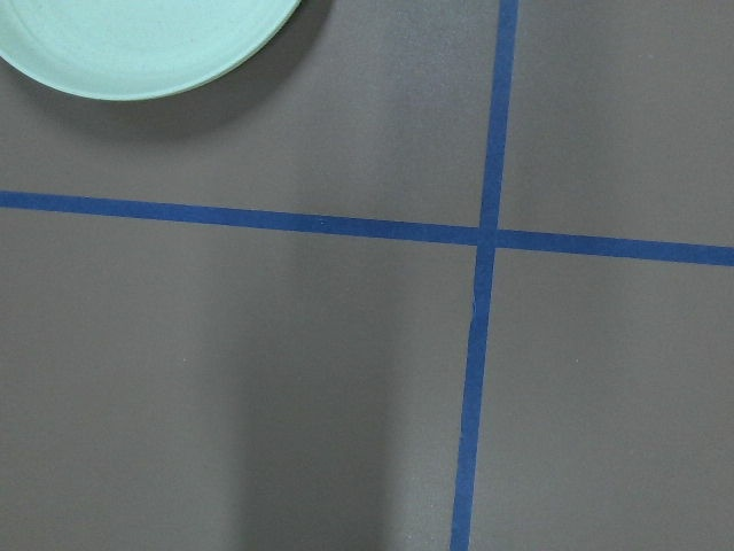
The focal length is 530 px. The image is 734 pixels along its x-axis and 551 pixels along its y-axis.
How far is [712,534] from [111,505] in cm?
33.9

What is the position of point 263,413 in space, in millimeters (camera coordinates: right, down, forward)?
(-60, 81, 305)

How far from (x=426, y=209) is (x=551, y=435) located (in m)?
0.14

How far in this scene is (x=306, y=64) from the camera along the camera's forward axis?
303mm

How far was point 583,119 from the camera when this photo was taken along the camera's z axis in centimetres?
28.9

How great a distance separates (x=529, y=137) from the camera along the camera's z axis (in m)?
0.29

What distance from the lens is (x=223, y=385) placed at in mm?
307

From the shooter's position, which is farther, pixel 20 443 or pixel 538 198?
pixel 20 443

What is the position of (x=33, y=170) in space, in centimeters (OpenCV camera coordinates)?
(-20.1, -6.2, 31.9)

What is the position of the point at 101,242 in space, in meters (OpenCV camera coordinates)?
(-0.158, -0.018, 0.315)

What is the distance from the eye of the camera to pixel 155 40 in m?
0.30

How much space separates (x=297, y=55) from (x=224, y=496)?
0.26 metres

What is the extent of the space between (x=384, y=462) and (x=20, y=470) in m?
0.22

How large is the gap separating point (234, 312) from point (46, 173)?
0.14m

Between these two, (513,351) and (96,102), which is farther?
(96,102)

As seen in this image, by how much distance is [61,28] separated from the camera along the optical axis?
12.05 inches

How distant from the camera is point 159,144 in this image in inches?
12.25

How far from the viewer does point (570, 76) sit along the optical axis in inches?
11.39

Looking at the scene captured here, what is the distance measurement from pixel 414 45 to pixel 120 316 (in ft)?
0.76

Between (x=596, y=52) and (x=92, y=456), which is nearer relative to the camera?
(x=596, y=52)

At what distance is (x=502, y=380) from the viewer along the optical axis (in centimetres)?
29.2
